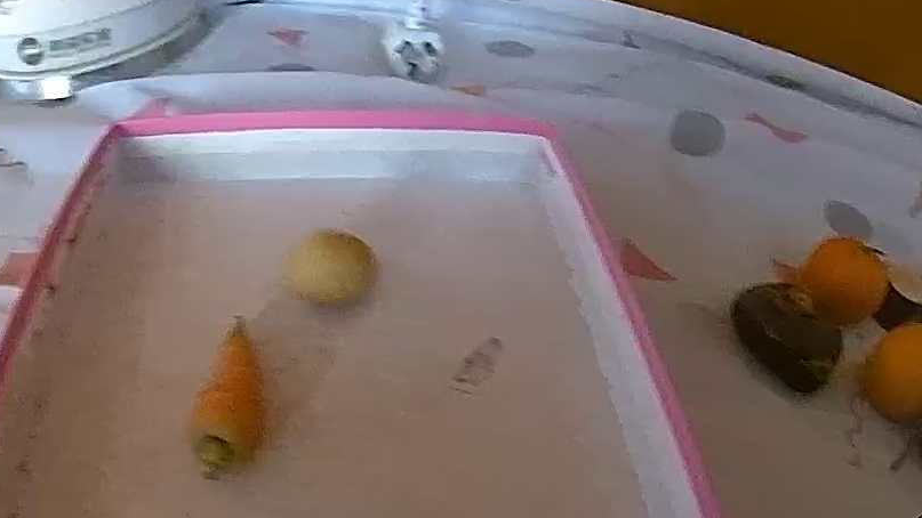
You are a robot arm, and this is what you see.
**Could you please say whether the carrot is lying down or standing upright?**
The carrot is lying down.

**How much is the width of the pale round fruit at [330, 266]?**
3.1 centimetres.

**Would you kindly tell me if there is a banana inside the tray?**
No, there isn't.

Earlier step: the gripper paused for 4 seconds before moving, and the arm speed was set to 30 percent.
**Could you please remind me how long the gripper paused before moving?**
The gripper paused for 4 seconds.

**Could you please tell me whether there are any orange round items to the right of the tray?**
Yes, there are orange round items to the right of the tray.

